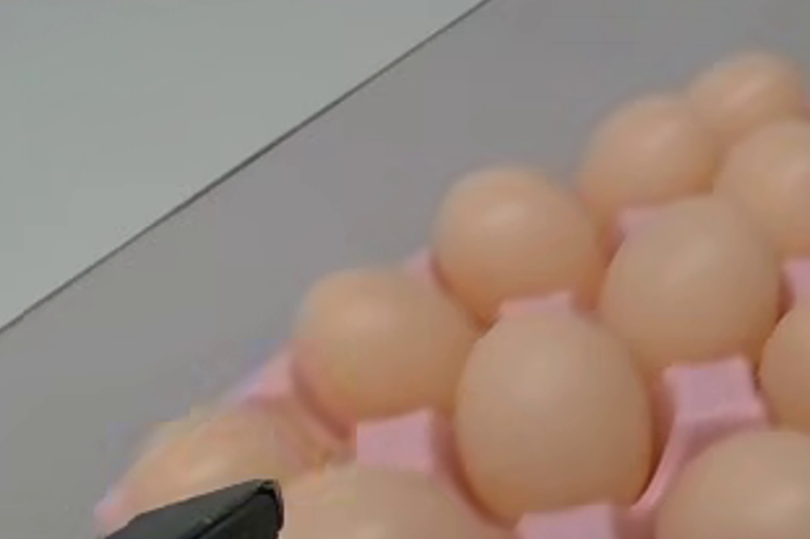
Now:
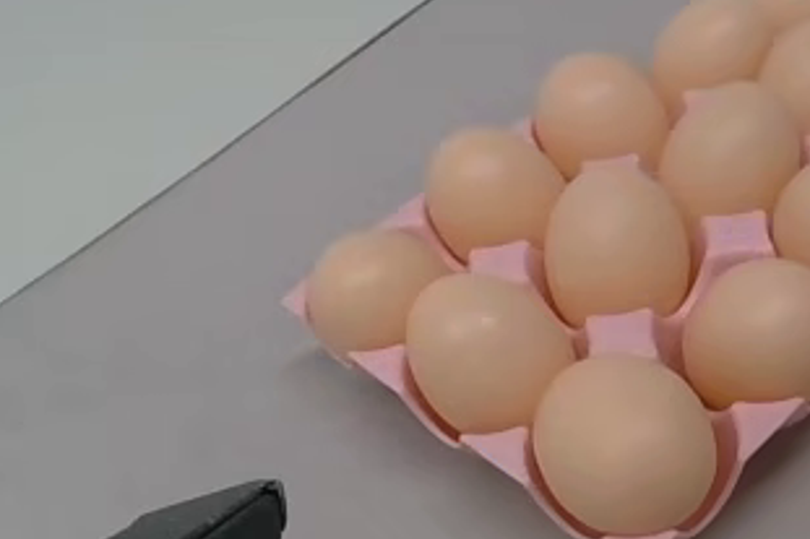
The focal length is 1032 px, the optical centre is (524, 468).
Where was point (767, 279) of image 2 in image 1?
[770, 463]
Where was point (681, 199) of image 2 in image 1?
[633, 346]
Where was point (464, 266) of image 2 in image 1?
[347, 448]
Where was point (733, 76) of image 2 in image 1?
[681, 191]
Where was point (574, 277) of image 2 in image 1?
[498, 457]
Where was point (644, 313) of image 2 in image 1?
[601, 509]
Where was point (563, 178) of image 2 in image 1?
[476, 325]
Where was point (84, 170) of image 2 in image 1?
out of view
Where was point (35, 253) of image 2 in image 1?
out of view
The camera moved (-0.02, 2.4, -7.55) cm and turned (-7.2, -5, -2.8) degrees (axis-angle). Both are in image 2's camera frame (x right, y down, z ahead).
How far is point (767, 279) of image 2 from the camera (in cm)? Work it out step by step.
In image 1: (770, 463)
Lens distortion: small
Without the rotation = (770, 463) rotated by (7.2, 5, 2.8) degrees = (873, 345)
Shift in x = 873 − 767 = 106 px
Pixels from centre = 873 − 524 = 349 px
Depth = (focal length × move right − pixels from centre × move ahead) ÷ shift = (1032 × (-0.02) − 349 × (-7.55)) ÷ 106 = (-20.64 − (-2634.95)) ÷ 106 = 2614.31 ÷ 106 = 24.7 cm
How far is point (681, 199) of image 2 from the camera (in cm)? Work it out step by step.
In image 1: (633, 346)
Lens distortion: small
Without the rotation = (633, 346) rotated by (7.2, 5, 2.8) degrees = (738, 217)
Shift in x = 738 − 681 = 57 px
Pixels from centre = 738 − 524 = 214 px
Depth = (focal length × move right − pixels from centre × move ahead) ÷ shift = (1032 × (-0.02) − 214 × (-7.55)) ÷ 57 = (-20.64 − (-1615.7)) ÷ 57 = 1595.06 ÷ 57 = 28.0 cm
